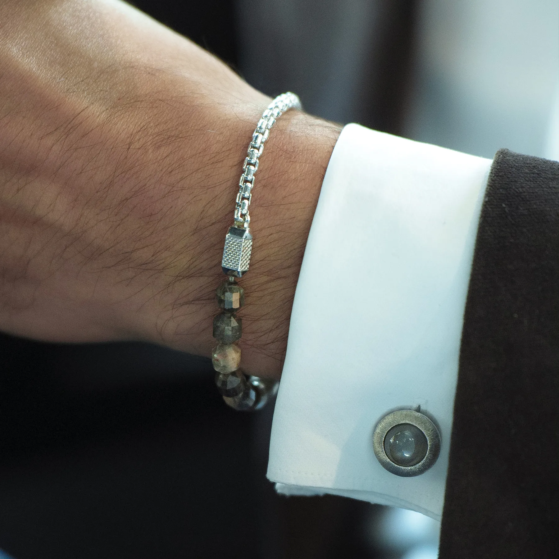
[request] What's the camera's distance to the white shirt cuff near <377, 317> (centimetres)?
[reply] Roughly 20.0 centimetres from the viewpoint.
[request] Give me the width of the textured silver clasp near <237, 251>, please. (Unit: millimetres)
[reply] It measures about 7 millimetres.
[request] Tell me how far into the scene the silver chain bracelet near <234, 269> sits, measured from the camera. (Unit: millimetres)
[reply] It's about 211 millimetres away.
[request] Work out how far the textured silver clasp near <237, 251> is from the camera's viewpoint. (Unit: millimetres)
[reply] 210 millimetres from the camera.
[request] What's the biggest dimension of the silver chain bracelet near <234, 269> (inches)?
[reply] 3.4 inches or so.
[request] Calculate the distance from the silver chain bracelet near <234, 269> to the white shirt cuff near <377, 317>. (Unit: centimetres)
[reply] The distance is about 4.0 centimetres.
